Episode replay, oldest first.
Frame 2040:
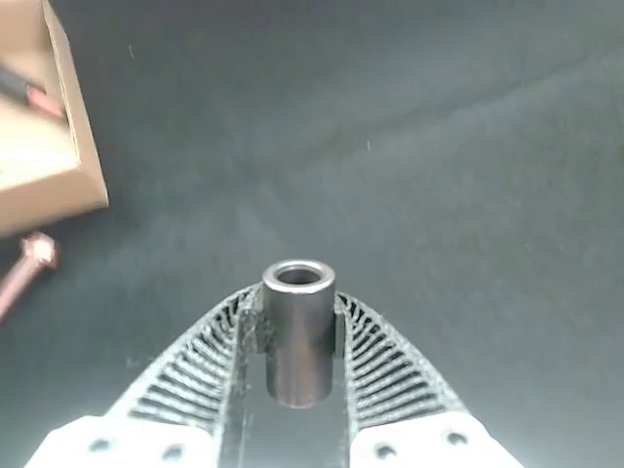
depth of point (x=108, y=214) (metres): 0.28
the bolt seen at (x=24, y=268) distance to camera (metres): 0.25
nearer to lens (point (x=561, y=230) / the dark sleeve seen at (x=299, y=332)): dark sleeve seen at (x=299, y=332)
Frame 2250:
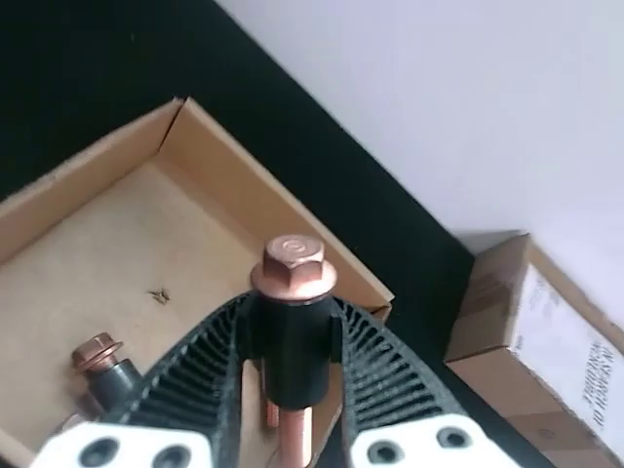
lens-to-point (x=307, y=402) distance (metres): 0.12
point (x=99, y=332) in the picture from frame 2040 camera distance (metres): 0.25
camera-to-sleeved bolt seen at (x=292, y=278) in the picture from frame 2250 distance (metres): 0.11
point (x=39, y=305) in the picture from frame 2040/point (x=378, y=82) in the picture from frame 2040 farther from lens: point (x=378, y=82) in the picture from frame 2040
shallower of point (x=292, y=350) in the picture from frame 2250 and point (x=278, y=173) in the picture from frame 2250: point (x=292, y=350) in the picture from frame 2250
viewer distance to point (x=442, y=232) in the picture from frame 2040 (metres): 0.28
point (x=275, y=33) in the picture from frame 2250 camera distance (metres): 0.38
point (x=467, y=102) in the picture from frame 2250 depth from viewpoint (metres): 0.33
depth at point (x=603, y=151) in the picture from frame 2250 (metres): 0.32
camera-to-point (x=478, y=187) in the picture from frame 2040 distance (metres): 0.29
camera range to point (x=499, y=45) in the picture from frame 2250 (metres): 0.30
